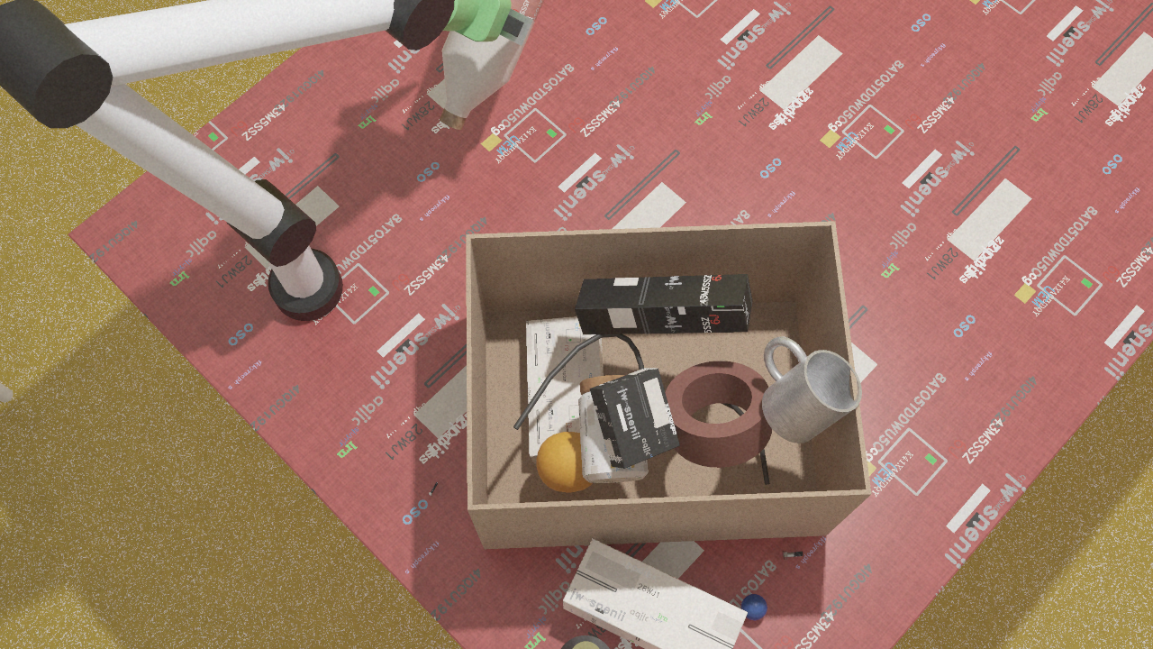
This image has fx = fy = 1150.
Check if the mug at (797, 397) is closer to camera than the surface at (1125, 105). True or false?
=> True.
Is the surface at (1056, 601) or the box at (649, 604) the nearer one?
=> The box at (649, 604).
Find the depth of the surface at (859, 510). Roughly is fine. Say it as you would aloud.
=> Four feet.
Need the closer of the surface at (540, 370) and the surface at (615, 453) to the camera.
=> The surface at (615, 453).
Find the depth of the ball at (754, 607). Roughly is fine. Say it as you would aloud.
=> Four feet.
